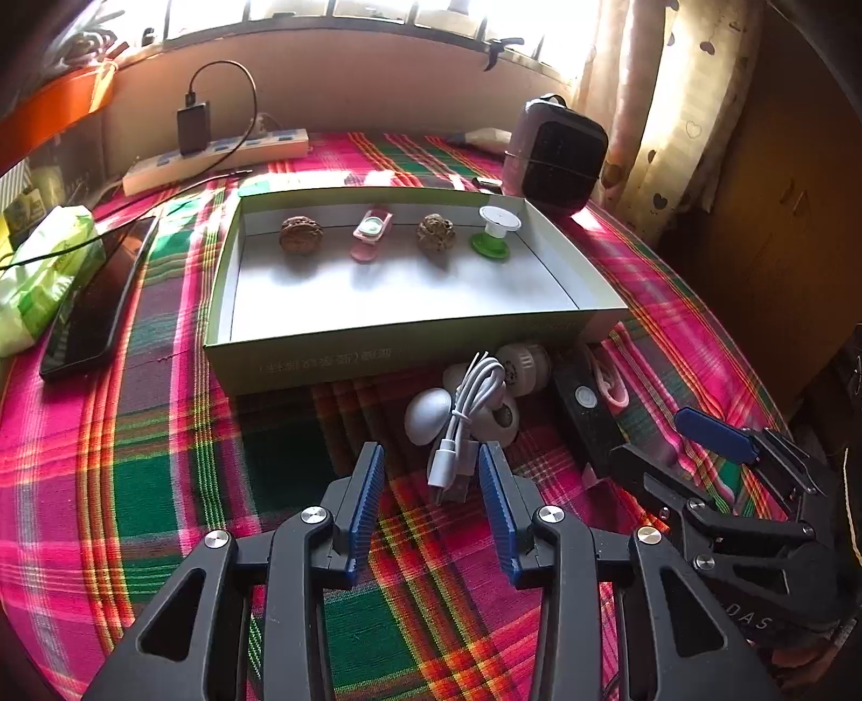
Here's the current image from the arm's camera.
How big is the white round gadget at x=429, y=410 along its longest side?

about 2.4 cm

How much is the distance from the shallow box at x=321, y=317 to the white round gadget at x=429, y=410?

about 8.6 cm

For this image, determine the depth of the shallow box.

about 17.5 cm

Please work out how wide the white round gadget at x=429, y=410 is.

about 1.7 cm

